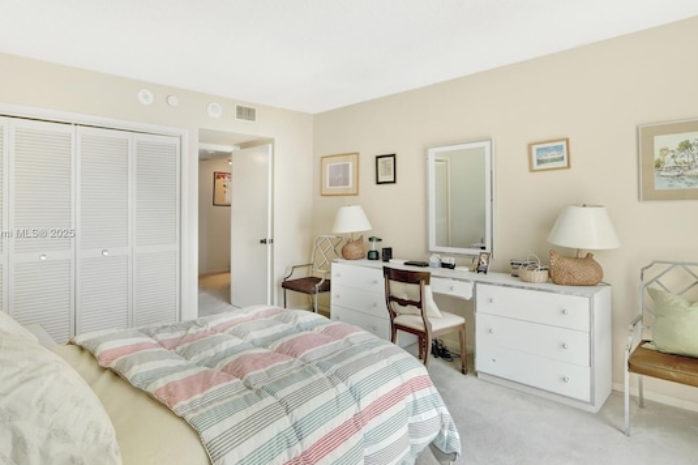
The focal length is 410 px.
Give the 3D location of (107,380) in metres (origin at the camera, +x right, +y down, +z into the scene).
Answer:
(-0.95, 0.58, 1.57)

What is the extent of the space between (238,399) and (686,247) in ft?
9.40

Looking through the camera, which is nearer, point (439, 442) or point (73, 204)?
point (439, 442)

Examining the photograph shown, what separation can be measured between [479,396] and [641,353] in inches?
38.9

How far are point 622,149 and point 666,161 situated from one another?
253 mm

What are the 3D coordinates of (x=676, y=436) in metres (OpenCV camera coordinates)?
(1.83, 1.15, 2.43)

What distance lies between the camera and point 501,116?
348 centimetres

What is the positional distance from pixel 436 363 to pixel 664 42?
2744 mm

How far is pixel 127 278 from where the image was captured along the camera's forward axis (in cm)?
362

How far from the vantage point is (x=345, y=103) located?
15.0 feet

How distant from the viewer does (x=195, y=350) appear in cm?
185

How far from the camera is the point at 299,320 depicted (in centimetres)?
229

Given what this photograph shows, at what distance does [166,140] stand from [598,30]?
11.7 ft

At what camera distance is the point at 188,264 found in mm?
4000

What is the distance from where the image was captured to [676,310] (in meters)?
2.47

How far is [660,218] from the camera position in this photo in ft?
9.20

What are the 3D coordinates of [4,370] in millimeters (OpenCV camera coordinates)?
(-883, 353, 1004)

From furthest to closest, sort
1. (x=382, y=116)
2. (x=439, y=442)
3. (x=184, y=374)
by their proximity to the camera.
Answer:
(x=382, y=116), (x=439, y=442), (x=184, y=374)

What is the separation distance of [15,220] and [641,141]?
14.9 feet

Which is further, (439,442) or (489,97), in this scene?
(489,97)

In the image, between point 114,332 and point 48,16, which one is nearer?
point 114,332

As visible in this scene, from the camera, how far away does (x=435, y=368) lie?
3374 millimetres

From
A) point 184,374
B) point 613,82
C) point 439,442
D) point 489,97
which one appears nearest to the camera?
point 184,374
